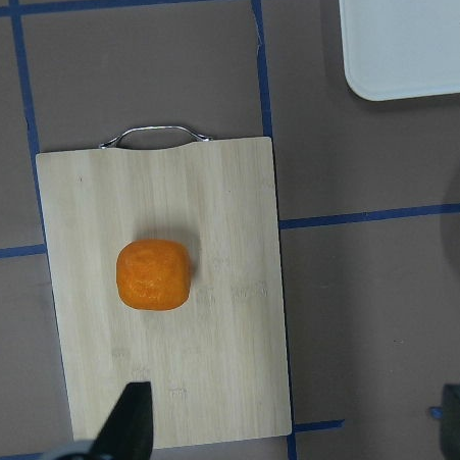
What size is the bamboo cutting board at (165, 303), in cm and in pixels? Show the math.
Physical size ≈ 32.2 cm
Opposite edges: (154, 150), (176, 446)
Size in pixels = √((176 - 154)² + (446 - 150)²) = 297 px
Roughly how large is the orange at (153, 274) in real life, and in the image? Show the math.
Physical size ≈ 6.7 cm
Opposite edges: (116, 274), (190, 274)
Size in pixels = 190 - 116 = 74 px
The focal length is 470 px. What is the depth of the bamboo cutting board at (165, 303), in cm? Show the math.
Distance = focal length · physical size / size in pixels = 470 · 32.2 / 297 = 51.0 cm
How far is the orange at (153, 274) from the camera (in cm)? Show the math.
Distance = focal length · physical size / size in pixels = 470 · 6.7 / 74 = 42.6 cm
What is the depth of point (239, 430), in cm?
52.6
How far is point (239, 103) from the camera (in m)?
0.488
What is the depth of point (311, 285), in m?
0.520
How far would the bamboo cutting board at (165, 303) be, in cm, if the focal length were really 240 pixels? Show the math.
Distance = focal length · physical size / size in pixels = 240 · 32.2 / 297 = 26.0 cm
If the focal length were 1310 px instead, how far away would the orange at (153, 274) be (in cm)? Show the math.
Distance = focal length · physical size / size in pixels = 1310 · 6.7 / 74 = 118.6 cm
